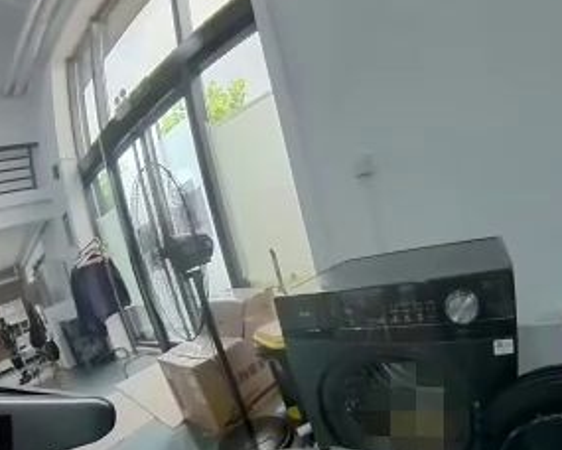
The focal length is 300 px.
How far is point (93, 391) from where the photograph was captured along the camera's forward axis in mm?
2573

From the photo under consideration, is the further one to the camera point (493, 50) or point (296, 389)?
point (296, 389)

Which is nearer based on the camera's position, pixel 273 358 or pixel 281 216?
pixel 273 358

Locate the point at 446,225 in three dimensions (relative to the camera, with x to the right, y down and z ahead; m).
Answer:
(0.673, -0.022, 1.130)

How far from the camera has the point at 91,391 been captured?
2.56 meters

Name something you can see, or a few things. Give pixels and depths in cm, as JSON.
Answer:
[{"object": "machine", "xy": [399, 356], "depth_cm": 56.5}]

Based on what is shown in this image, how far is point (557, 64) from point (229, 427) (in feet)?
7.37

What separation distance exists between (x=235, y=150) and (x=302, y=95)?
82.8 centimetres

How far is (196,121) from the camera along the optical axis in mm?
2339

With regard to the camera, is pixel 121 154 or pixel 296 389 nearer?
pixel 296 389

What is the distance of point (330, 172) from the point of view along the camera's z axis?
4.726 ft

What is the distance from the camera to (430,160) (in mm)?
1153

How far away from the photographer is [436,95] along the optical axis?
3.664 feet

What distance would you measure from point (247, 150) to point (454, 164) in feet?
4.56

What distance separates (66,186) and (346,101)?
3791 millimetres

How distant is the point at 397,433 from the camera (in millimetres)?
601

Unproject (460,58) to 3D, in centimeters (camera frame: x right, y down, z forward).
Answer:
(66.7, -70.3, 104.5)

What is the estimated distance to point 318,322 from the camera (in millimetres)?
688
